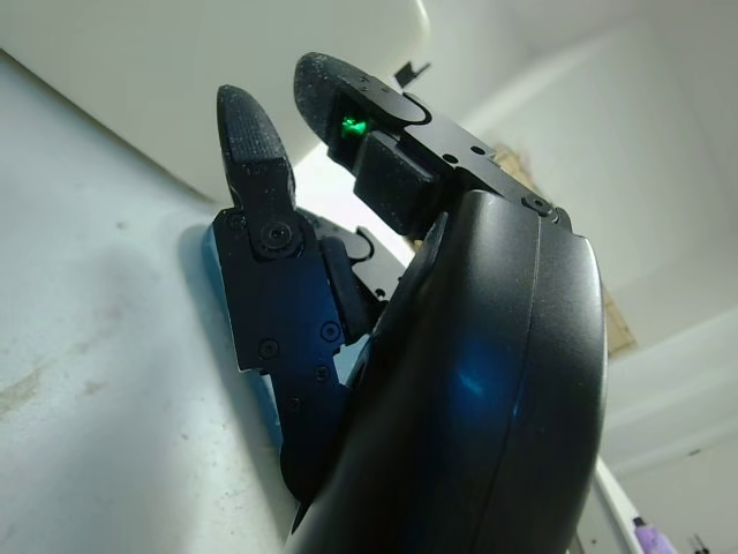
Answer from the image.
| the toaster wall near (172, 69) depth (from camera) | 20.4cm |
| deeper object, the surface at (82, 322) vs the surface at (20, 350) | The surface at (82, 322) |
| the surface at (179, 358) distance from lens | 17.2cm |
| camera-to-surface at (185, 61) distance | 20.3cm |
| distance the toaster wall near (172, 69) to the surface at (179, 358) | 16.7cm |
